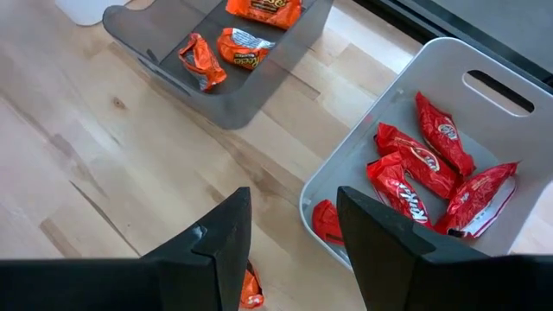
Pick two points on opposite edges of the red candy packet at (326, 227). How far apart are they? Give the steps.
Physical span ≈ 3.3 cm
Edge pixels: (321, 202), (330, 242)
Apparent span = √((330 - 321)² + (242 - 202)²) = 41 px
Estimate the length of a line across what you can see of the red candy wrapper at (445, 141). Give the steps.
Physical span ≈ 8.6 cm
Edge pixels: (419, 91), (462, 174)
Apparent span = √((462 - 419)² + (174 - 91)²) = 93 px
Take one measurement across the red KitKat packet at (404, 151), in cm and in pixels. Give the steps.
Physical span ≈ 8.3 cm
Edge pixels: (377, 131), (455, 188)
Apparent span = √((455 - 377)² + (188 - 131)²) = 97 px
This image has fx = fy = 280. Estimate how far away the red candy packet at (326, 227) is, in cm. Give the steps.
Distance = focal length × physical span / apparent span = 280 × 3.3 / 41 = 22.5 cm
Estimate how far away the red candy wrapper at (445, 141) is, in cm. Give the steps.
Distance = focal length × physical span / apparent span = 280 × 8.6 / 93 = 25.9 cm
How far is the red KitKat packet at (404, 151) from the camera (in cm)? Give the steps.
Distance = focal length × physical span / apparent span = 280 × 8.3 / 97 = 24.0 cm
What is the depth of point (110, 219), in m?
0.254
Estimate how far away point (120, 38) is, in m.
0.229
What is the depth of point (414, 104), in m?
0.283
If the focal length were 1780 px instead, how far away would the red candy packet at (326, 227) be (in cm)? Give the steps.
Distance = focal length × physical span / apparent span = 1780 × 3.3 / 41 = 143.3 cm
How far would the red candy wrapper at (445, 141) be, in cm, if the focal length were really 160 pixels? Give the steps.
Distance = focal length × physical span / apparent span = 160 × 8.6 / 93 = 14.8 cm
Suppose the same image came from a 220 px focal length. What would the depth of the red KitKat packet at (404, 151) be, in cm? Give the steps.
Distance = focal length × physical span / apparent span = 220 × 8.3 / 97 = 18.8 cm
